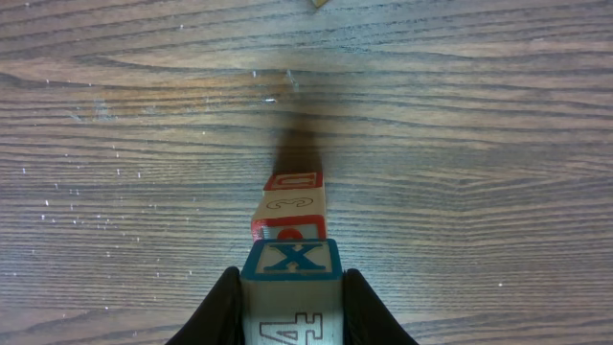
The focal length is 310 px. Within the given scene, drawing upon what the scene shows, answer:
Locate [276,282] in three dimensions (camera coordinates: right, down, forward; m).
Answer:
(-0.007, 0.029, 0.081)

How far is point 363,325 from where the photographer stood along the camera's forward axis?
66mm

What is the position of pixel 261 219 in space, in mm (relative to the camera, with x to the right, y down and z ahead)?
(-16, 19, 123)

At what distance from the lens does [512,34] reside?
0.509ft

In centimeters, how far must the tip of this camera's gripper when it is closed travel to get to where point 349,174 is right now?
9.4

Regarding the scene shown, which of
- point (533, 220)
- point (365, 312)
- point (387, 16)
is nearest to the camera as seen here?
point (365, 312)

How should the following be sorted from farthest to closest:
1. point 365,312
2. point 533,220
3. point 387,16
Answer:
point 533,220 → point 387,16 → point 365,312

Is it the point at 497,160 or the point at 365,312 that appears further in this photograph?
the point at 497,160

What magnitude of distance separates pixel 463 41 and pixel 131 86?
179 mm

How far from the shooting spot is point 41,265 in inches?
8.13

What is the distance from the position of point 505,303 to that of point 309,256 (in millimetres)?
175

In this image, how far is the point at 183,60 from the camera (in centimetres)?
16.7

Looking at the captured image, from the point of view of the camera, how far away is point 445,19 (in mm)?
155

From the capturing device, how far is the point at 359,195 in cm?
18.2

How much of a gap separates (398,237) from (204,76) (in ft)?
0.48

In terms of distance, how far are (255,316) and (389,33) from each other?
14.4 cm

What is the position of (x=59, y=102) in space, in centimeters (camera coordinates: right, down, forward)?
(-14.0, -4.0, 17.6)

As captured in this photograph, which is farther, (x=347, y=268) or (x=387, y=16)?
(x=347, y=268)

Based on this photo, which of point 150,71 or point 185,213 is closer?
point 150,71

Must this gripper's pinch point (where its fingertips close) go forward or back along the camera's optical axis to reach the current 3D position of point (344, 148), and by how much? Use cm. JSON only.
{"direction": "forward", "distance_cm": 8.0}

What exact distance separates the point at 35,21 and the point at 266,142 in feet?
0.46

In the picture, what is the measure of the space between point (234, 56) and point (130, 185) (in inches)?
3.94

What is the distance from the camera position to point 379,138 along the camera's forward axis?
0.17m

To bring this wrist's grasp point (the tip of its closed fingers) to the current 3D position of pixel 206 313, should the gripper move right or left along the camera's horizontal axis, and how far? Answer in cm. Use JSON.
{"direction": "left", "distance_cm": 2.0}

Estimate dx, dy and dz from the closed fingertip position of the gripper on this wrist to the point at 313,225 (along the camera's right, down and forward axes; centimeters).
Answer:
(0.4, -1.4, 2.6)

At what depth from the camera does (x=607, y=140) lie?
166mm

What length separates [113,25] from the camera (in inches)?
6.44
